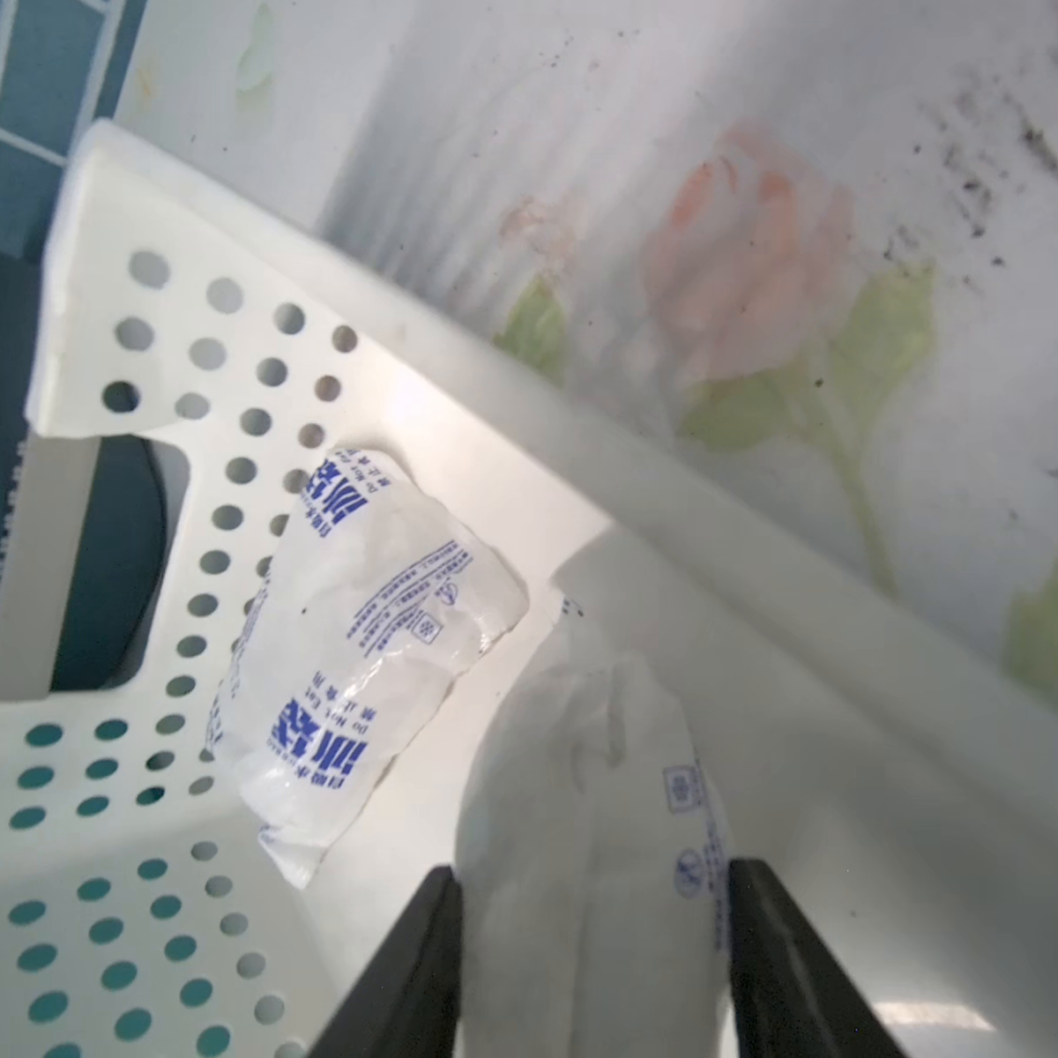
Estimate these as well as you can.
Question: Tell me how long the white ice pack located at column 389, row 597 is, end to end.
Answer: Around 95 millimeters

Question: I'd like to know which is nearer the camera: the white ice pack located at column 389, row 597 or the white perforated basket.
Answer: The white perforated basket

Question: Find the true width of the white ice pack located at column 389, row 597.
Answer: Around 62 millimeters

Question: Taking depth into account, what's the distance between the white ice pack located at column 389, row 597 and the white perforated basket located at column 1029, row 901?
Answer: Around 141 millimeters

